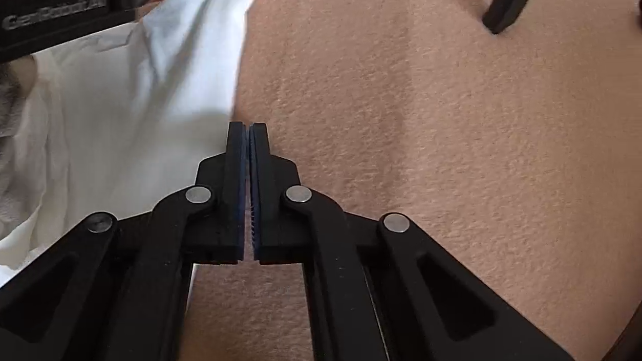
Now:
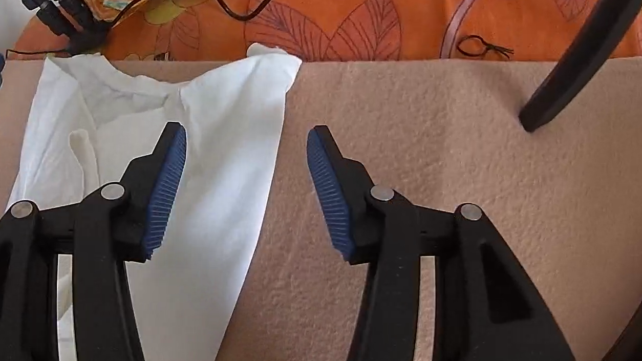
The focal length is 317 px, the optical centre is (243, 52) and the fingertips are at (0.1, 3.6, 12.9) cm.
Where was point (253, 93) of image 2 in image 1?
[214, 12]
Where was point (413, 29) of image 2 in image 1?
out of view
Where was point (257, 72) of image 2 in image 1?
out of view
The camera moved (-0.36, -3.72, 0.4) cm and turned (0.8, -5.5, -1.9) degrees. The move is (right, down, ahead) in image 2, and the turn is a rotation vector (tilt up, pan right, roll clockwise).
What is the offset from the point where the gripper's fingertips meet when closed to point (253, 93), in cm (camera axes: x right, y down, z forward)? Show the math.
In image 1: (214, 12)
Lens distortion: small
Corrected for the turn = (214, 12) rotated by (-0.8, 5.5, 1.9) degrees = (246, 16)
Disparity in y = 16 - 93 = -77 px
Pixels from centre = 16 - 52 = -36 px
Depth = (focal length * move down - pixels from centre * move ahead) / disparity = (317 * (-3.72) - (-36) * 0.4) / (-77) = (-1179.24 - (-14.4)) / (-77) = -1164.84 / (-77) = 15.1 cm
Right of the camera = (x - centre x) * depth / focal length = (253 - 243) * 15.1 / 317 = 0.5 cm
Down from the camera = (y - centre y) * depth / focal length = (93 - 52) * 15.1 / 317 = 2.0 cm
Offset = (right, down, depth) - fingertips = (0.5, 2.0, 15.1) - (0.1, 3.6, 12.9) = (0.4, -1.6, 2.2) cm
If I closed now, would that point be between the fingertips? no
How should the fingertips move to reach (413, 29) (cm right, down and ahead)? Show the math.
In image 1: out of view, so can't triangulate
Estimated depth: about 14.9 cm
Right of the camera: about 8.9 cm
Down from the camera: about -1.2 cm
Offset = (right, down, depth) - fingertips = (8.9, -1.2, 14.9) - (0.1, 3.6, 12.9) = (8.8, -4.8, 2.0) cm
If I closed now, would that point be between the fingertips? no
